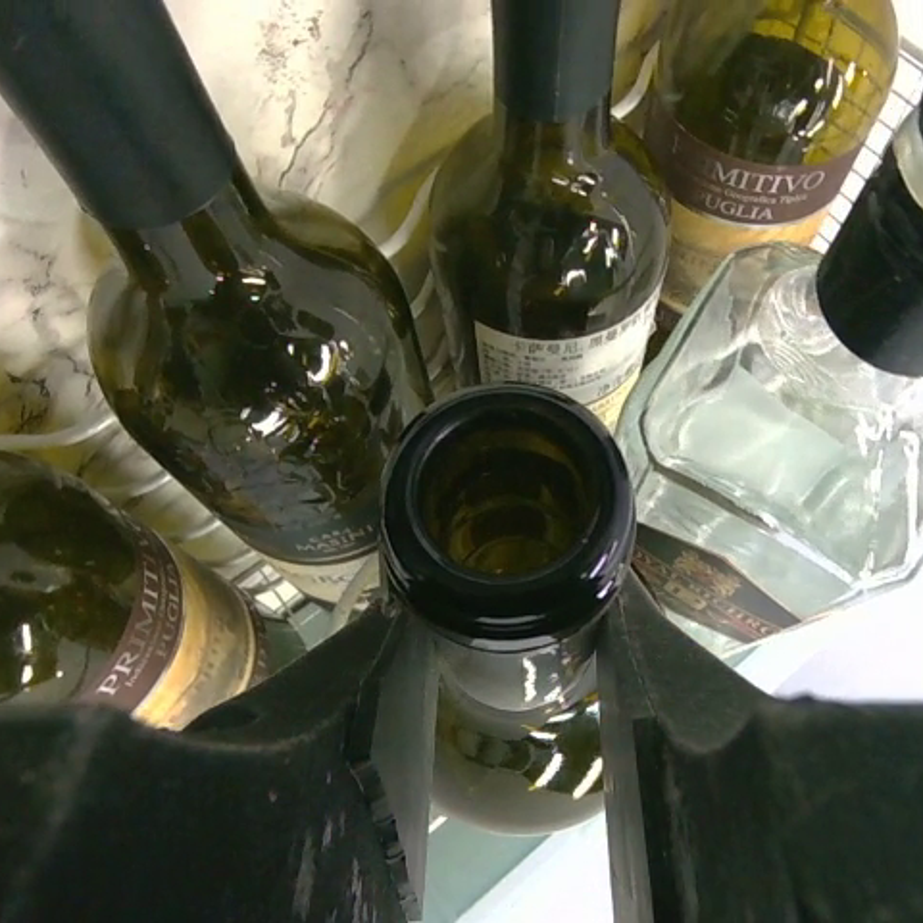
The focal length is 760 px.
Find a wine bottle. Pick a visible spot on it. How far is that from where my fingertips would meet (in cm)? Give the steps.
Where the fingertips would meet: at (528, 566), depth ≈ 14.9 cm
Wine bottle: at (548, 210), depth ≈ 19.6 cm
Ahead = object depth - fingertip depth = 19.6 - 14.9 = 4.7 cm
Right of the fingertips ≈ 0.4 cm
Down from the fingertips ≈ -8.6 cm
Total distance = √(ahead² + right² + down²) = √(4.7² + 0.4² + (-8.6)²) = 9.8 cm
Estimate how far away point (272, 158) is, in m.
0.199
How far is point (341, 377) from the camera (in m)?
0.173
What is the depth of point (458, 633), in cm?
9.5
